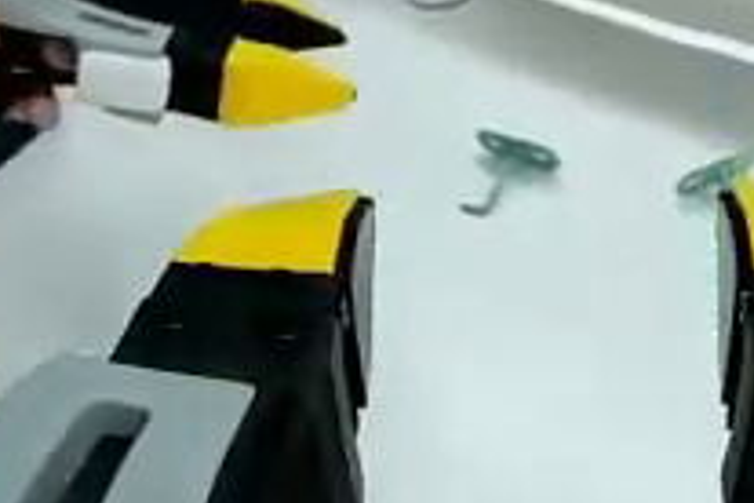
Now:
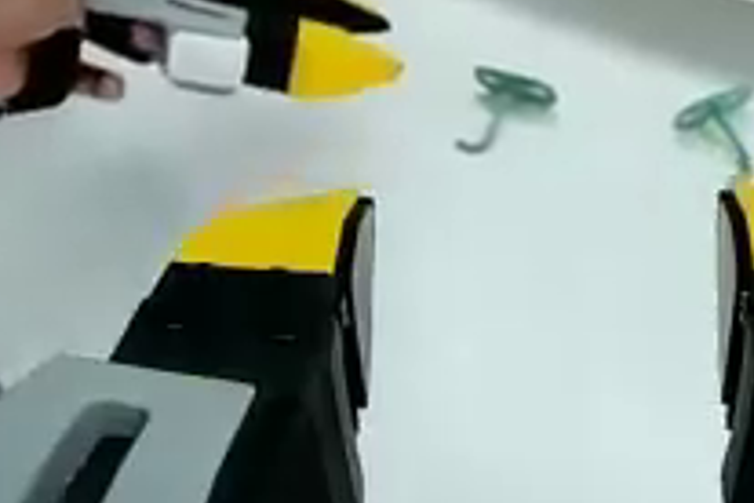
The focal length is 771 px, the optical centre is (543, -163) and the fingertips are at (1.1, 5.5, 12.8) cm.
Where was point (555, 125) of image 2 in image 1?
[559, 190]
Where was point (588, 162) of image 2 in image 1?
[592, 225]
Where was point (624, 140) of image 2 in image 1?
[629, 204]
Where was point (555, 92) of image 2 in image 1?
[559, 158]
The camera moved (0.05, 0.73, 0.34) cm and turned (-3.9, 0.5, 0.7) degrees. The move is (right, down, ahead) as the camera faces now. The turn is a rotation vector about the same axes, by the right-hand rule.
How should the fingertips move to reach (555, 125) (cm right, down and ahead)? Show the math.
Same point in image 1: (559, 190)
Lens distortion: too large to triangulate
Depth by eye ≈ 35.5 cm
Right of the camera ≈ 0.6 cm
Down from the camera ≈ 14.0 cm
Offset = (right, down, depth) − fingertips = (0.6, 14.0, 35.5) − (1.1, 5.5, 12.8) = (-0.5, 8.5, 22.7) cm
If I closed now, would that point be between the fingertips? no
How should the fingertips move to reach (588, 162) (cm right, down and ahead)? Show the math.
Same point in image 1: (592, 225)
Lens distortion: too large to triangulate
Depth by eye ≈ 33.1 cm
Right of the camera ≈ 2.1 cm
Down from the camera ≈ 14.9 cm
Offset = (right, down, depth) − fingertips = (2.1, 14.9, 33.1) − (1.1, 5.5, 12.8) = (1.0, 9.4, 20.3) cm
If I closed now, would that point be between the fingertips? no
